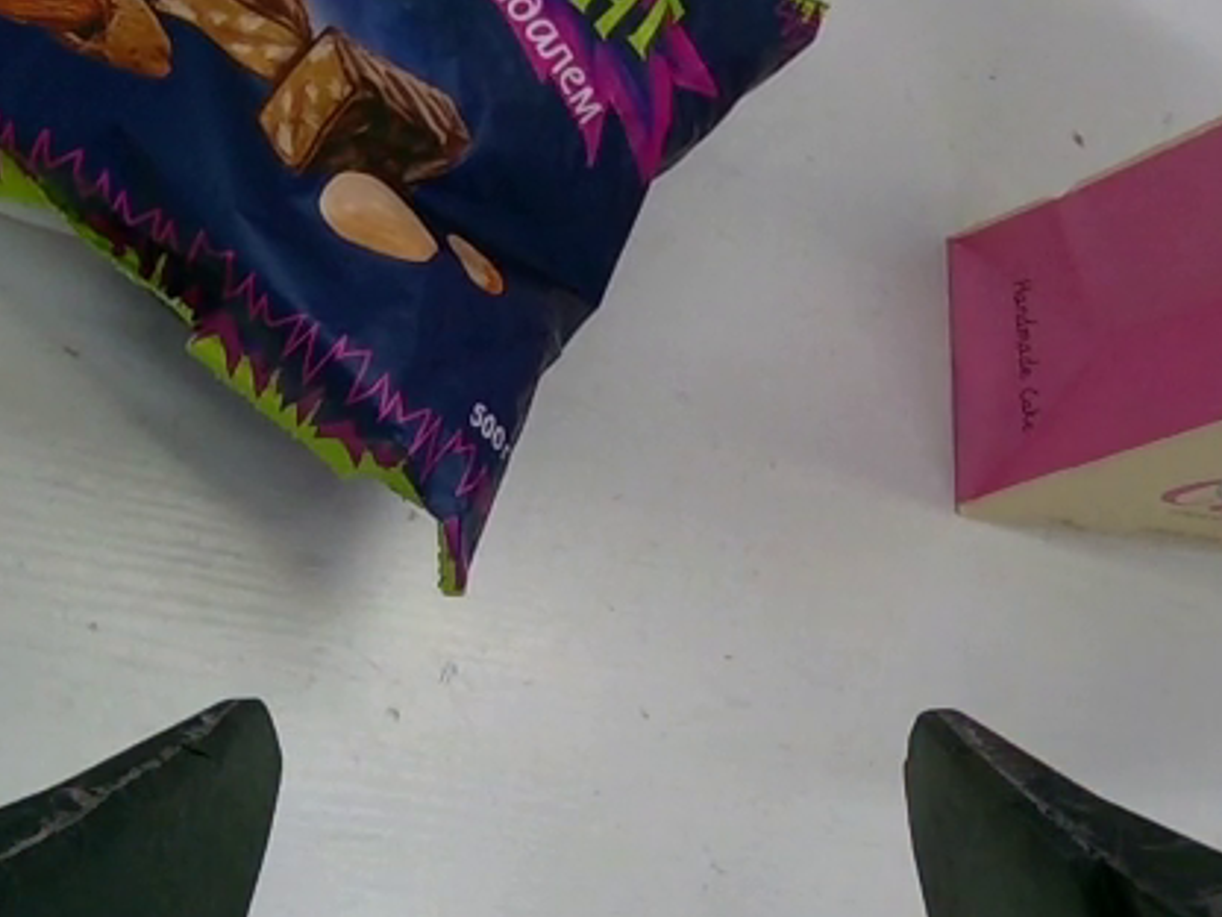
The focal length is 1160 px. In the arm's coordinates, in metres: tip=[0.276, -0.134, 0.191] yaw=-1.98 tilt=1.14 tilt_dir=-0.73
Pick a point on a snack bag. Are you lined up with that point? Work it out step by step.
Snack bag: at (365, 121)
Spot straight below the gripper: (223, 755)
Offset right in the picture ≈ 0.003 m
Offset up in the picture ≈ 0.138 m
Picture right, in the arm's axes = (cos(yaw), sin(yaw)) = (cos(-1.98), sin(-1.98)) = (-0.398, -0.917)
Picture up, in the arm's axes = (-sin(yaw), cos(yaw)) = (0.917, -0.398)
Move = offset right × picture right + offset up × picture up = 0.003 × (-0.398, -0.917) + 0.138 × (0.917, -0.398) = (0.125, -0.058) m
Target = tip + move = (0.276, -0.134) + (0.125, -0.058) = (0.401, -0.192) m
Length of the move = √(0.125² + (-0.058)²) = 0.138 m
Lined up (within 0.02 m)? 0.138 ≥ 0.02, so no
